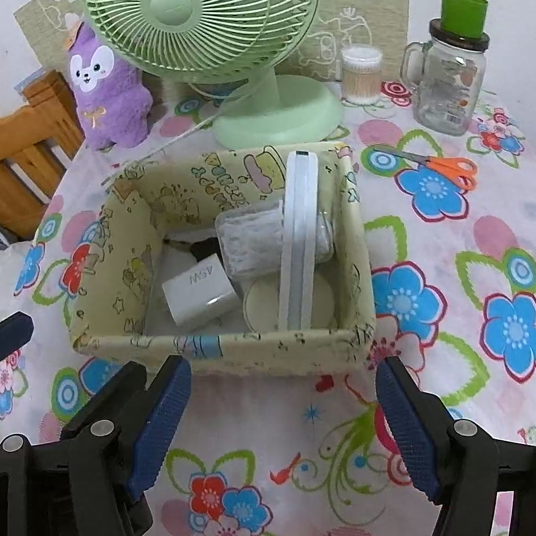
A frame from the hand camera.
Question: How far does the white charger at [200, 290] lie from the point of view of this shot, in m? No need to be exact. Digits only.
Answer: 0.26

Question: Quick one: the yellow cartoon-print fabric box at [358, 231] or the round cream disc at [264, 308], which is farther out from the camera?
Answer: round cream disc

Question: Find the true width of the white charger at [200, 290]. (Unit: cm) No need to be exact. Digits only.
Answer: 6

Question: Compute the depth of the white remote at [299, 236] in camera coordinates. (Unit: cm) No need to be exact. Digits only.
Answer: 20

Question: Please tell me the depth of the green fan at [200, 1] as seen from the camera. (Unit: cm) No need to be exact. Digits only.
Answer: 17

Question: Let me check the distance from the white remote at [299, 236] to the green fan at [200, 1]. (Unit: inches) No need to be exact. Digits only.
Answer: 8

